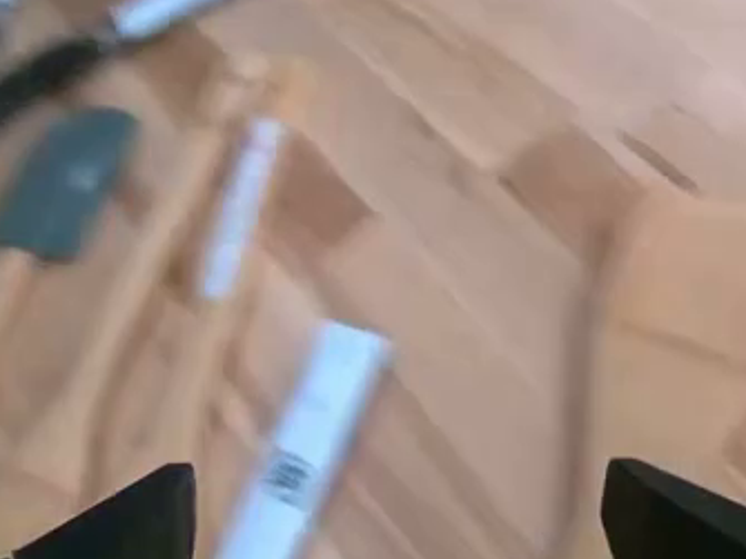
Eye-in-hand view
### find the forward offset of the knife at 288,475 from the fingertips along the gripper's pointing direction
Measure in meters.
0.132

### What's the z-distance of the wooden spoon at 686,297 from the camera in meters?
0.244

### Is the wooden spoon at 686,297 sitting left or right of the fingertips?
right

### If you want to line up with the knife at 288,475, is it a left or a right move?
left

